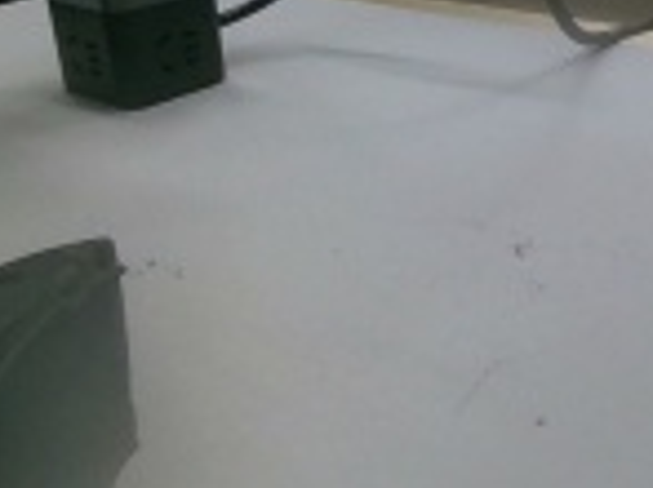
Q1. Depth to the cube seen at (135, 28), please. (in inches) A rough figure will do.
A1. 17

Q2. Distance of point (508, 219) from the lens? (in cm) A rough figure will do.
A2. 32

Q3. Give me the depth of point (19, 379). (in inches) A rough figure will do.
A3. 3

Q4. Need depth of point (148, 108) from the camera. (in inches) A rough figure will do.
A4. 18

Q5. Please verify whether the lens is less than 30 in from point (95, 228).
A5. Yes

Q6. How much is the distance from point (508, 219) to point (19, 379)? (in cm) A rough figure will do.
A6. 26

